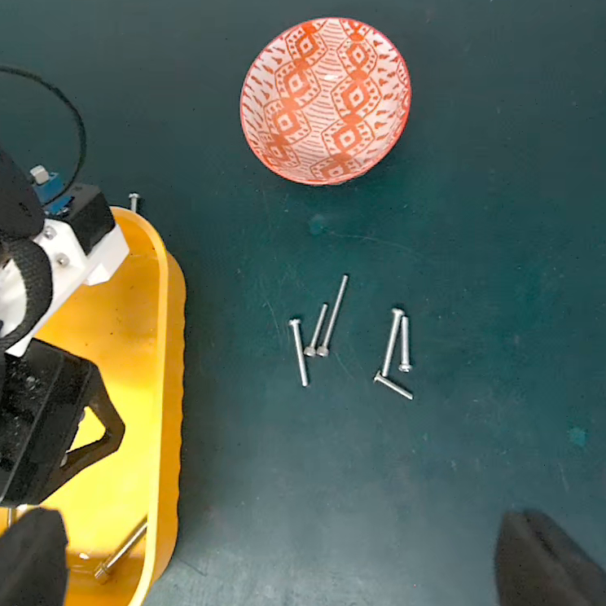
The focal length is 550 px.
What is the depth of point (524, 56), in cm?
41.7
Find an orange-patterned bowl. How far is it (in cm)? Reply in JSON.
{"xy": [327, 89], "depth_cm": 42.2}
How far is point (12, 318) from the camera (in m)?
0.231
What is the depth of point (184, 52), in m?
0.482
